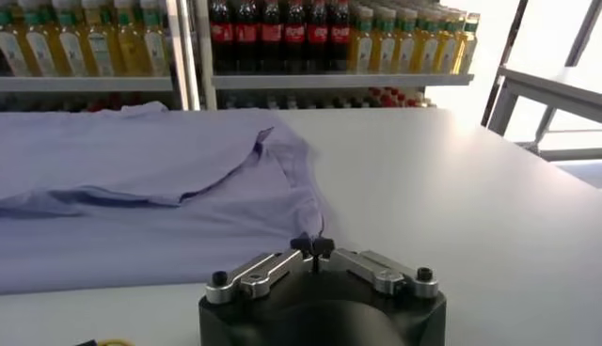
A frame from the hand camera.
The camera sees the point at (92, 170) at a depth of 30 cm.
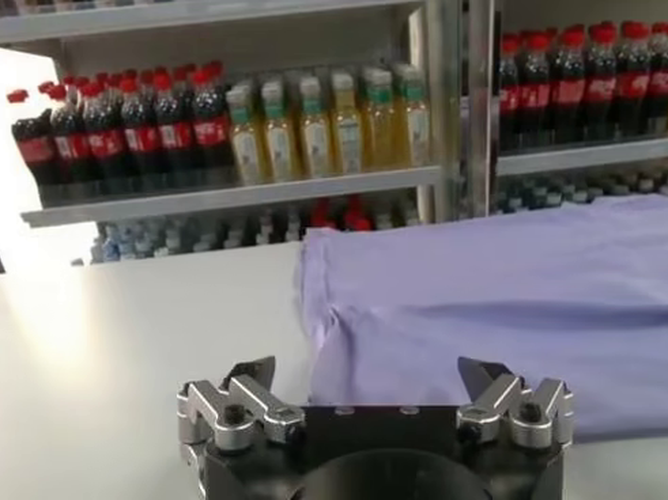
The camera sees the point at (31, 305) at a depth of 38 cm.
